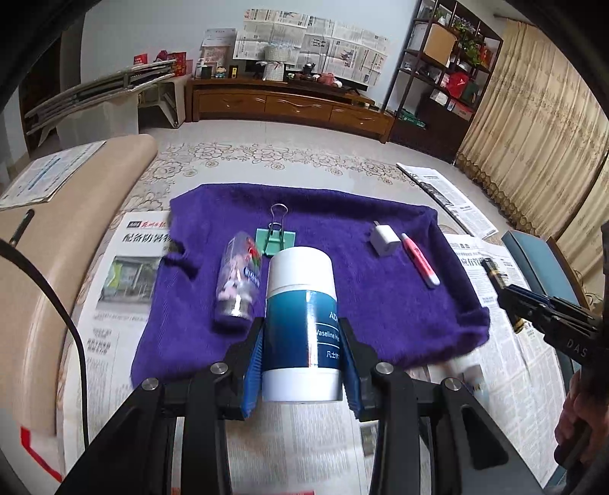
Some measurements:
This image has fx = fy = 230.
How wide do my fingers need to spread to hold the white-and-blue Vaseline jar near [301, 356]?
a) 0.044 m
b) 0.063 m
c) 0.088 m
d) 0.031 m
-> d
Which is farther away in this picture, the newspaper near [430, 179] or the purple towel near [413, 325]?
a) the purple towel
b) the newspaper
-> b
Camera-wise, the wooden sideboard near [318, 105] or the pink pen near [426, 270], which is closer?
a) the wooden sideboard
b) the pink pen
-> b
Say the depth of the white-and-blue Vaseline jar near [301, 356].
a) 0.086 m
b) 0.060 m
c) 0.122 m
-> a
